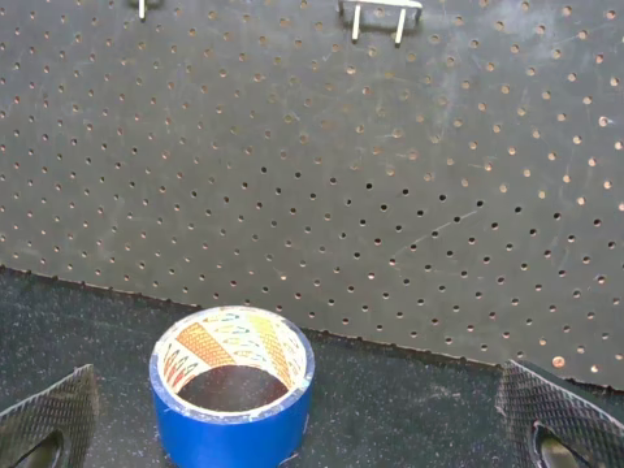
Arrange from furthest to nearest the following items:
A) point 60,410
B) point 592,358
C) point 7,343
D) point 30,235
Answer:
point 30,235
point 592,358
point 7,343
point 60,410

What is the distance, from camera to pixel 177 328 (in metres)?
0.25

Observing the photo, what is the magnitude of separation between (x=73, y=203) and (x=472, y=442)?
0.34 m

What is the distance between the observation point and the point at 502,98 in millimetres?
291

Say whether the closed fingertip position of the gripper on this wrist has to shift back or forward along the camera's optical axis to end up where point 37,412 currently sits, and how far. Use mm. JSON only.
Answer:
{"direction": "back", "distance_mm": 27}

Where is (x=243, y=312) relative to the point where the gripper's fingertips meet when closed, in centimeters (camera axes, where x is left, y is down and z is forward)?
(4.0, 1.8, 16.8)

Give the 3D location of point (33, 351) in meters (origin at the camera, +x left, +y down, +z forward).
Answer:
(0.193, 0.081, 0.286)

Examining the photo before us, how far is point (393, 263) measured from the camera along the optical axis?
1.057 feet

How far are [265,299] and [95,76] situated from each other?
0.22 meters

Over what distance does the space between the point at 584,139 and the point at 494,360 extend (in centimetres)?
16.9

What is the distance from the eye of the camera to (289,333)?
10.02 inches

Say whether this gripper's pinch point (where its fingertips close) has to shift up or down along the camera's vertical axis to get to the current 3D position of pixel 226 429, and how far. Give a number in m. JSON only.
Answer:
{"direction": "down", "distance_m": 0.064}

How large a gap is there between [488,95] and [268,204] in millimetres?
172

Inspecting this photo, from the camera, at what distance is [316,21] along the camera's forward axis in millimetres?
295

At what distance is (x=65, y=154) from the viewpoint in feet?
1.11

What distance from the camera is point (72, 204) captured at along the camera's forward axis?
346 millimetres

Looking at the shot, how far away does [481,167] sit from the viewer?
30.1 centimetres

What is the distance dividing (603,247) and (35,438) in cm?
34.1

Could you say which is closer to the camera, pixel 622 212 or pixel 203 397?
pixel 203 397

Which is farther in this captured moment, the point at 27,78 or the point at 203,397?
the point at 27,78

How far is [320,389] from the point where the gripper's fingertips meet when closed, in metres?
0.20

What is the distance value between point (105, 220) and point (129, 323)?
0.290 ft

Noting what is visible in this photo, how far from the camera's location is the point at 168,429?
218 millimetres

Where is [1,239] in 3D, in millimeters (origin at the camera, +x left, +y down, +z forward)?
(273, 5, 364)

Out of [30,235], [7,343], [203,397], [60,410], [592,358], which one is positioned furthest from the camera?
[30,235]

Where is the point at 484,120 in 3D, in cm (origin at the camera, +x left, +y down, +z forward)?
(-11.8, -7.8, 29.5)

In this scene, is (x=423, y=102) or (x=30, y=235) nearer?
(x=423, y=102)
